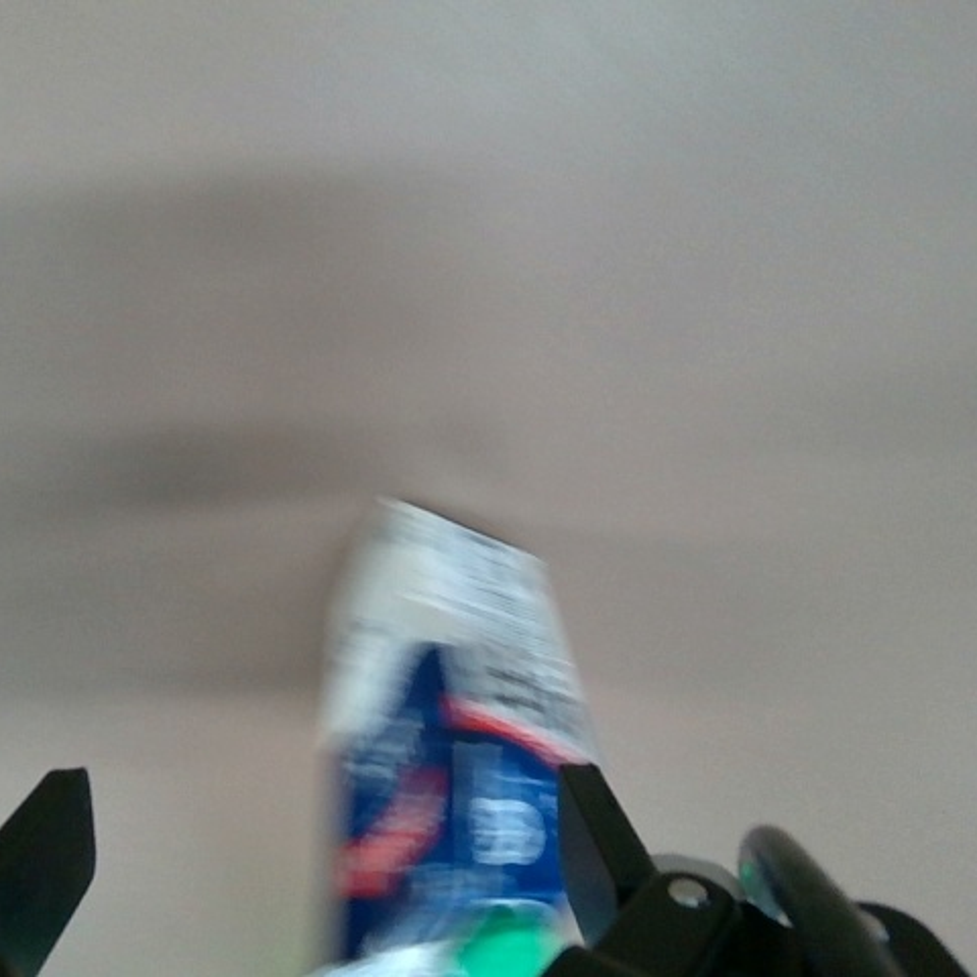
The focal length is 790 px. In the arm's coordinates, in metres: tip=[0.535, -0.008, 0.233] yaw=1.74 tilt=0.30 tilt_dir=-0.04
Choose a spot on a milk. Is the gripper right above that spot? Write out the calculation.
Milk: pixel (465, 754)
Spot straight below the gripper: (379, 428)
Error right in the picture ≈ 0.035 m
Error up in the picture ≈ -0.059 m
Picture right, in the arm's axes = (cos(yaw), sin(yaw)) = (cos(1.74), sin(1.74)) = (-0.168, 0.986)
Picture up, in the arm's axes = (-sin(yaw), cos(yaw)) = (-0.986, -0.168)
Move = error right × picture right + error up × picture up = 0.035 × (-0.168, 0.986) + (-0.059) × (-0.986, -0.168) = (0.052, 0.044) m
Target = tip + move = (0.535, -0.008) + (0.052, 0.044) = (0.587, 0.036) m
Length of the move = √(0.052² + 0.044²) = 0.068 m
Lined up (within 0.02 m)? 0.068 ≥ 0.02, so no
